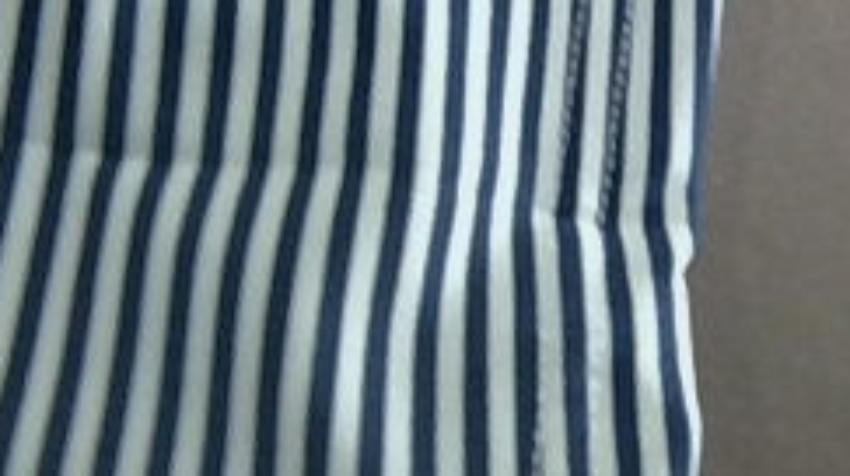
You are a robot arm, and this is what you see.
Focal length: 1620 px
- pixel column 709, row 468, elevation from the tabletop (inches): 0.0
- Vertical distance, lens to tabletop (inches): 8.5
